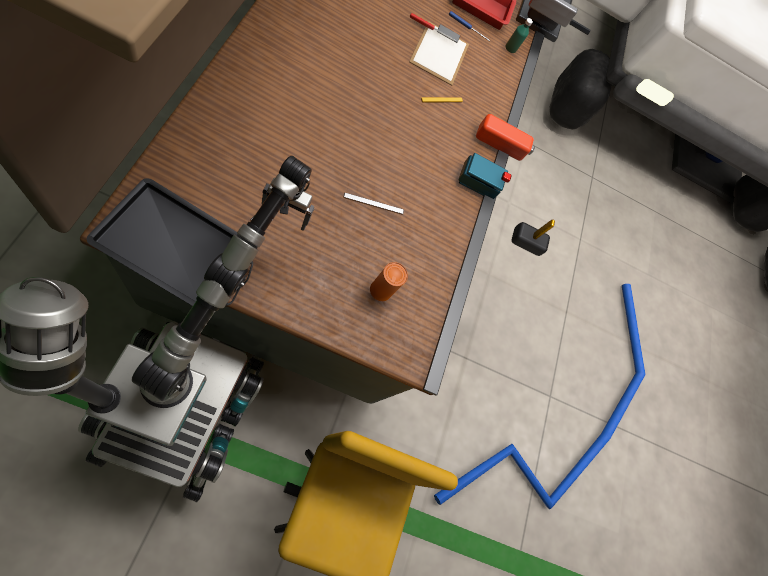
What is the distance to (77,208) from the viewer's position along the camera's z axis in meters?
1.444

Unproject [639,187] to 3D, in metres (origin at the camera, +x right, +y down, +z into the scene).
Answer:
(2.051, -0.807, 3.754)

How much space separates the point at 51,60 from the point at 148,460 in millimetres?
1333

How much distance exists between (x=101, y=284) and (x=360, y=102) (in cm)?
155.4

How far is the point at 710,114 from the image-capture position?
10.487ft

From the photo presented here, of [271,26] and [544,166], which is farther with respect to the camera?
[544,166]

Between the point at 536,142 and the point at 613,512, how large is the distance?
8.447ft

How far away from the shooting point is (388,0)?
93.04 inches

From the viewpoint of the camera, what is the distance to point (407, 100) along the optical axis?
2.183m

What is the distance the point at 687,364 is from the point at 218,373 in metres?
3.147

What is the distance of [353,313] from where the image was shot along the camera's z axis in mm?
1759

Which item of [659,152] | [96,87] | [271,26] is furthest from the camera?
[659,152]

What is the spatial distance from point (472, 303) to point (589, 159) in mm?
1712

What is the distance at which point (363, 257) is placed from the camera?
1.848m

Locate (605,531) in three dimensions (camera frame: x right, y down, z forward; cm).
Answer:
(128.0, 140.7, 270.2)

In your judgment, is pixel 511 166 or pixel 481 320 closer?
pixel 481 320

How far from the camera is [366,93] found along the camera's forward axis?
2.124 m

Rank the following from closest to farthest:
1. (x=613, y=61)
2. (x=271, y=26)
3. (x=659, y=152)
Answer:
1. (x=271, y=26)
2. (x=613, y=61)
3. (x=659, y=152)

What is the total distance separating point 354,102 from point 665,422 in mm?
2803

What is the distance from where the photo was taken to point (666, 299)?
344.2 centimetres

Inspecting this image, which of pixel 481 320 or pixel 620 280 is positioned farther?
pixel 620 280

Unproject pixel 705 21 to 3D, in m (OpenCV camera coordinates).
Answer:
(1.885, -1.562, 2.742)

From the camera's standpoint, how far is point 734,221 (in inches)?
156.33
